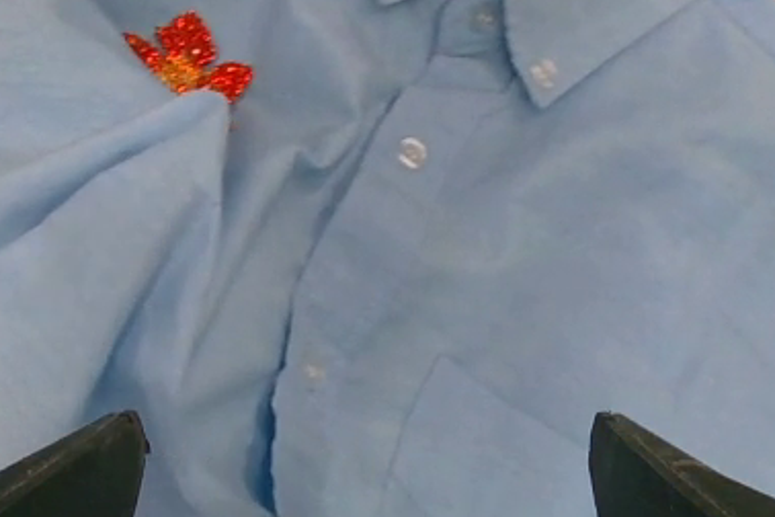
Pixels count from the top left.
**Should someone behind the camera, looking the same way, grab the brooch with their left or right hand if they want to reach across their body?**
Right

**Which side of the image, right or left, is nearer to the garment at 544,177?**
Right

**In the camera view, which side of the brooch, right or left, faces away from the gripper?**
Left

